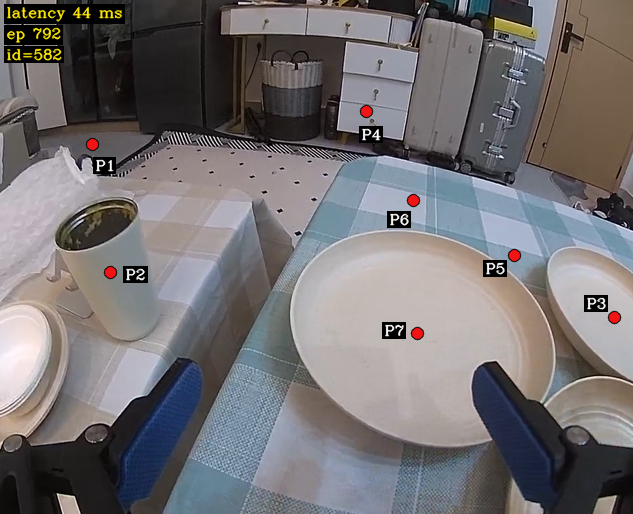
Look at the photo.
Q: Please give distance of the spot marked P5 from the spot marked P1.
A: 270.4 cm
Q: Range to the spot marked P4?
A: 199.4 cm
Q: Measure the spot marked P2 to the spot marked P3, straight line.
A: 57.2 cm
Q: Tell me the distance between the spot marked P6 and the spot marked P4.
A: 176.3 cm
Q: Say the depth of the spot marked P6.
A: 46.1 cm
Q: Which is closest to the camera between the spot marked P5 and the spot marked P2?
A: The spot marked P2
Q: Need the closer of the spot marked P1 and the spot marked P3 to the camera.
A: The spot marked P3
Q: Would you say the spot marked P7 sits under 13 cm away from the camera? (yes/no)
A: No
